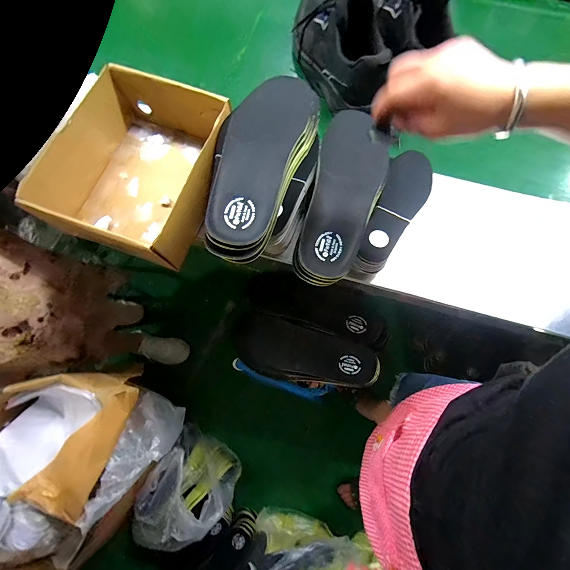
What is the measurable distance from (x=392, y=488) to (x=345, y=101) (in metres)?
0.65

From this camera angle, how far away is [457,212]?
0.55 m

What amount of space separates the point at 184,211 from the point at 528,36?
106.7 cm

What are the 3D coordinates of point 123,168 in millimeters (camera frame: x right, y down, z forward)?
(-281, -204, 515)

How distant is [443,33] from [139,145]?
612 millimetres

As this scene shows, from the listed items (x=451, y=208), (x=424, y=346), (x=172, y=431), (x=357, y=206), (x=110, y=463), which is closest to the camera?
(x=357, y=206)

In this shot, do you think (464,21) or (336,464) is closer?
(464,21)

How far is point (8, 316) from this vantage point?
27.18 inches

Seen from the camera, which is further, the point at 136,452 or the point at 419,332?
the point at 419,332

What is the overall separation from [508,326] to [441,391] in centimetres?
14.4

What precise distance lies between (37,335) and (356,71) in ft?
2.90

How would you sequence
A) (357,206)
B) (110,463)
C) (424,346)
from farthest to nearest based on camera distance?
(424,346), (110,463), (357,206)

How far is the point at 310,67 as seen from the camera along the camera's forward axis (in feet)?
1.94

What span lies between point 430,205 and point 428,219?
0.090 ft

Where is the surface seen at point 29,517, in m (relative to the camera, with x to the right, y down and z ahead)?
(-0.576, 0.524, 0.659)

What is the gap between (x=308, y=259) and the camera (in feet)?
1.23

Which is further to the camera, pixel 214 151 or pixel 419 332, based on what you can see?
pixel 419 332

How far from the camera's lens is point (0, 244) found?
705mm

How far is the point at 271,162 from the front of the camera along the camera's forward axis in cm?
38.0

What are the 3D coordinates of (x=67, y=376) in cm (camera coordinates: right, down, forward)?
(-50.8, 21.4, 68.5)

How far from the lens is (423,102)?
0.25m

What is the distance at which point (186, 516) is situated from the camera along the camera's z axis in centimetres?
77.0

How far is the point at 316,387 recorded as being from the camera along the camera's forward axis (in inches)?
25.27
